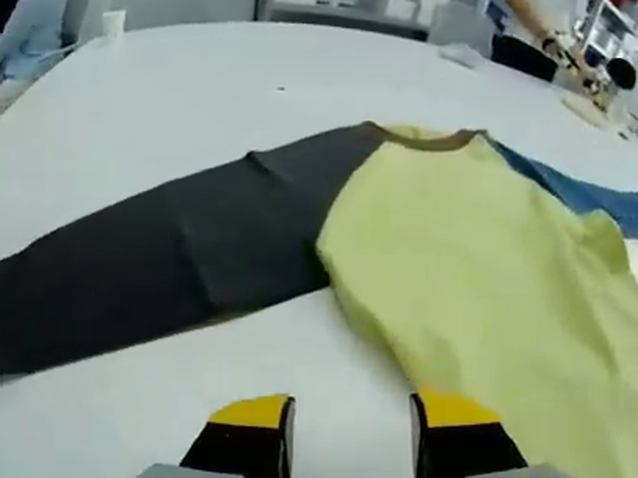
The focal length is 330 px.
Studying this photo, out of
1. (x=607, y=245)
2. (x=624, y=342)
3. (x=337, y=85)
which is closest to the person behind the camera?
(x=624, y=342)

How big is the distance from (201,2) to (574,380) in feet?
4.80

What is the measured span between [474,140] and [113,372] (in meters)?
0.41

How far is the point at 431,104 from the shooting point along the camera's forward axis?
46.2cm

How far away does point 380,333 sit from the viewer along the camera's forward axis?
0.17 metres

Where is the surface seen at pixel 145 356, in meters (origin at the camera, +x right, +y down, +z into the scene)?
(-0.092, 0.059, 0.148)

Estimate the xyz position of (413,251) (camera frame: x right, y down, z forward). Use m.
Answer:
(0.064, 0.008, 0.219)

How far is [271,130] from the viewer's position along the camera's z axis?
1.051 ft

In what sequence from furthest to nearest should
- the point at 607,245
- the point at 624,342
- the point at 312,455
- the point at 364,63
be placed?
the point at 364,63, the point at 607,245, the point at 624,342, the point at 312,455

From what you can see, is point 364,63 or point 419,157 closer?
point 419,157

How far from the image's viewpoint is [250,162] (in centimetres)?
27.2

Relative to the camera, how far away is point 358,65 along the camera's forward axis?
0.56m

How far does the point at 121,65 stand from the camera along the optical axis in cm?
46.3

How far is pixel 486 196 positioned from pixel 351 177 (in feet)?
0.44

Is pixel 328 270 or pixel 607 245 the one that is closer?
pixel 328 270

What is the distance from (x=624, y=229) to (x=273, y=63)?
59.6 cm

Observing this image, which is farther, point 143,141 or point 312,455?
point 143,141

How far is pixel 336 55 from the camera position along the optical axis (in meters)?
0.58

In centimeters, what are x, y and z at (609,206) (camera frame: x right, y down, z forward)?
(42.2, -5.2, 34.9)

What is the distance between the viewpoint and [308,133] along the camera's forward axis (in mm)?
324

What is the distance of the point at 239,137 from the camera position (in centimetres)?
30.5

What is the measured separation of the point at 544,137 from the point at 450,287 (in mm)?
490

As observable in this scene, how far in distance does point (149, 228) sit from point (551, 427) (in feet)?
0.93
